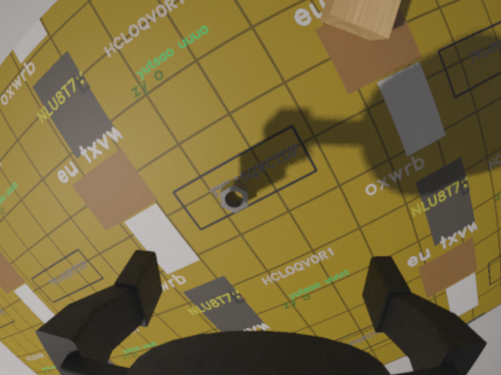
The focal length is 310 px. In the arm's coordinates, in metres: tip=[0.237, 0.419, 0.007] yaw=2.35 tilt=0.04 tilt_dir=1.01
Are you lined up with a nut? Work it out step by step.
Nut: at (233, 204)
Going straight down, the gripper lands at: (263, 208)
Gap right in the picture: about -0.015 m
Gap up in the picture: about 0.003 m
Picture right, in the arm's axes = (cos(yaw), sin(yaw)) = (cos(2.35), sin(2.35)) = (-0.703, 0.711)
Picture up, in the arm's axes = (-sin(yaw), cos(yaw)) = (-0.711, -0.703)
Move = gap right * picture right + gap up * picture up = -0.015 * (-0.703, 0.711) + 0.003 * (-0.711, -0.703) = (0.008, -0.013) m
New position = tip + move = (0.237, 0.419) + (0.008, -0.013) = (0.245, 0.406) m
Distance to move = sqrt(0.008^2 + (-0.013)^2) = 0.015 m
Lined up (within 0.02 m)? 0.015 < 0.02, so yes
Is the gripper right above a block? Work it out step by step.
Block: at (365, 0)
Going straight down, the gripper lands at: (263, 208)
Gap right in the picture: about 0.036 m
Gap up in the picture: about 0.098 m
Picture right, in the arm's axes = (cos(yaw), sin(yaw)) = (cos(2.35), sin(2.35)) = (-0.703, 0.711)
Picture up, in the arm's axes = (-sin(yaw), cos(yaw)) = (-0.711, -0.703)
Move = gap right * picture right + gap up * picture up = 0.036 * (-0.703, 0.711) + 0.098 * (-0.711, -0.703) = (-0.095, -0.043) m
New position = tip + move = (0.237, 0.419) + (-0.095, -0.043) = (0.142, 0.376) m
Distance to move = sqrt((-0.095)^2 + (-0.043)^2) = 0.104 m
Lined up (within 0.02 m)? 0.104 >= 0.02, so no
